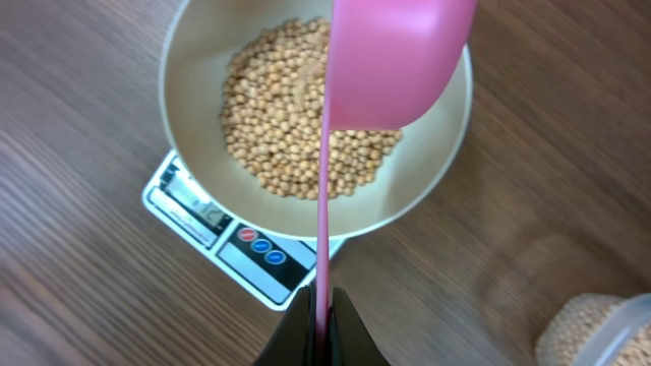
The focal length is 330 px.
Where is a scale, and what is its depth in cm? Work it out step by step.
Position in the image: (268, 260)
Opposite edges: (151, 177), (306, 284)
Apparent size = √((306 - 151)² + (284 - 177)²) = 188 px
True size ≈ 15.1 cm
Distance from the camera = focal length × true size / apparent size = 330 × 15.1 / 188 = 26.5 cm
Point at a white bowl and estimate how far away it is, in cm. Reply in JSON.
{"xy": [216, 24], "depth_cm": 19.9}
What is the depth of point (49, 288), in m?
0.282
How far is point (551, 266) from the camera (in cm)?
27.6
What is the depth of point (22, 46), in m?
0.282
